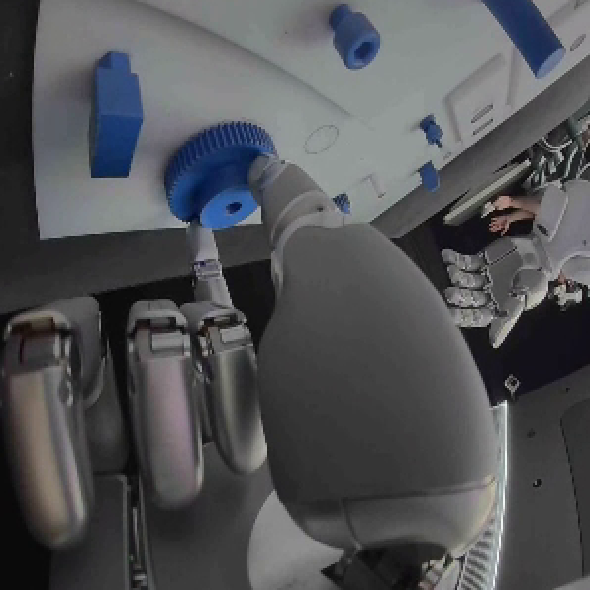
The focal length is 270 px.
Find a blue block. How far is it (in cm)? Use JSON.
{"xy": [111, 111], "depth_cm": 5.7}
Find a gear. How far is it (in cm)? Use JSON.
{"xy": [216, 171], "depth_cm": 12.1}
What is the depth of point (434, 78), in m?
0.133
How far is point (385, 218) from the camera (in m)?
0.444
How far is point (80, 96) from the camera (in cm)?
6.7
